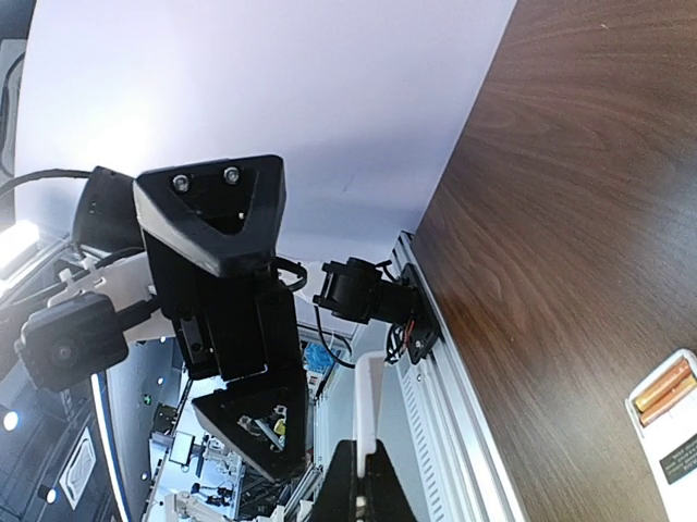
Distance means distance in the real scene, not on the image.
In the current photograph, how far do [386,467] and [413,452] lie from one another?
0.405m

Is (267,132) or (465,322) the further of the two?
(267,132)

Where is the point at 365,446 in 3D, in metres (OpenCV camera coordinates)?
(0.003, 0.044, 0.079)

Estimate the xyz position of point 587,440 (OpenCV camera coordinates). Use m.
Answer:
(0.167, 0.130, 0.205)

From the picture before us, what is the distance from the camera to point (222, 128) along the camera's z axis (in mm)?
616

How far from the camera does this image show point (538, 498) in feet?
0.728

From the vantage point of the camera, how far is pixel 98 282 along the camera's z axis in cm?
16.8

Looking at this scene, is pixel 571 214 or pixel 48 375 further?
pixel 571 214

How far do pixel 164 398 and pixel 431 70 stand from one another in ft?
15.530

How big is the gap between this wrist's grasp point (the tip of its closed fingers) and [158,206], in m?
0.104

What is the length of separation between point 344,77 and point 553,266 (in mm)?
468

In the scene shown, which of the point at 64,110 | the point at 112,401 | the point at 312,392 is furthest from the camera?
the point at 112,401

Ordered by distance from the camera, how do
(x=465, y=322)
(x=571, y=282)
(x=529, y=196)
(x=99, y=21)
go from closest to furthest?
(x=571, y=282) < (x=529, y=196) < (x=465, y=322) < (x=99, y=21)

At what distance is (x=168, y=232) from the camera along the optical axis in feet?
0.365

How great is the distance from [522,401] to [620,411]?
107 mm

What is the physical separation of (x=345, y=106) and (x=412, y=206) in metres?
0.231

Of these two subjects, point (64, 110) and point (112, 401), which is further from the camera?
point (112, 401)

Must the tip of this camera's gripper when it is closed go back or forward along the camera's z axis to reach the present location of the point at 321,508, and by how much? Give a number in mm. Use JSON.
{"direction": "back", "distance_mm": 32}

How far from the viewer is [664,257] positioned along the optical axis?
189 mm

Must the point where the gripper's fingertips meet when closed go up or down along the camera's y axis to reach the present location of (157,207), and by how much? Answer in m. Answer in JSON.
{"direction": "up", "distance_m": 0.072}

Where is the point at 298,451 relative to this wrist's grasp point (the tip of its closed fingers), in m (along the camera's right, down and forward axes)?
(-0.025, 0.029, 0.052)

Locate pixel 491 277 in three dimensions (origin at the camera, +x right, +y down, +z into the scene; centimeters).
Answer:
(15.7, 2.2, 40.1)

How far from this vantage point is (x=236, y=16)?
525mm

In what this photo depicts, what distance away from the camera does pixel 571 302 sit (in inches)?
10.63

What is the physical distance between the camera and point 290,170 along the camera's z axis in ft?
2.179

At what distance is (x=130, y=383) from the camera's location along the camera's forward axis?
3.936 m

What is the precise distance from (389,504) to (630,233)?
0.883 ft
